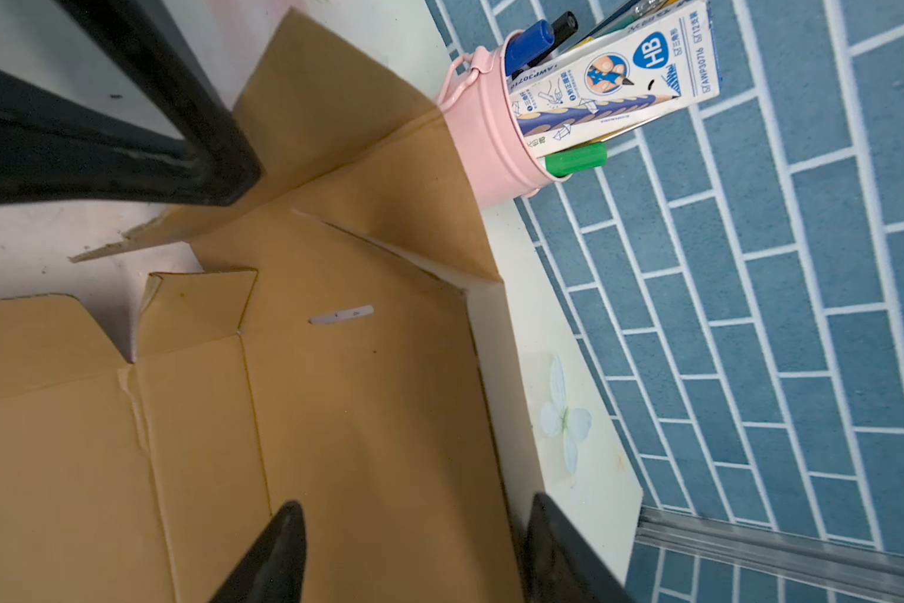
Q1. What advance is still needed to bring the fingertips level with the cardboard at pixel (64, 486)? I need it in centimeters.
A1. Looks like 4.9 cm.

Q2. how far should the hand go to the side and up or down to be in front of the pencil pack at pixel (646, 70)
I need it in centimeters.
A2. Approximately 13.5 cm to the right and 9.0 cm up.

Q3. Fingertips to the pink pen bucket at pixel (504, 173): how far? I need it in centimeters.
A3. About 21.7 cm from the pink pen bucket.

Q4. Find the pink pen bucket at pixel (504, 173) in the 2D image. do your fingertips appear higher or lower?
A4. The fingertips are lower in the 2D image.

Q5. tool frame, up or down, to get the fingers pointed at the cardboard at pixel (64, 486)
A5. In the gripper's frame, pointing straight at the cardboard at pixel (64, 486) requires the gripper to move down.

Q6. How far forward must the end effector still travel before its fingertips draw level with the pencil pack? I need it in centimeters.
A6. Around 18.9 cm forward.

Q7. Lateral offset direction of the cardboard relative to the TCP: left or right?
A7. I'm going with left.

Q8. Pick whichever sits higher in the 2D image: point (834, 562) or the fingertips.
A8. The fingertips are higher in the 2D image.

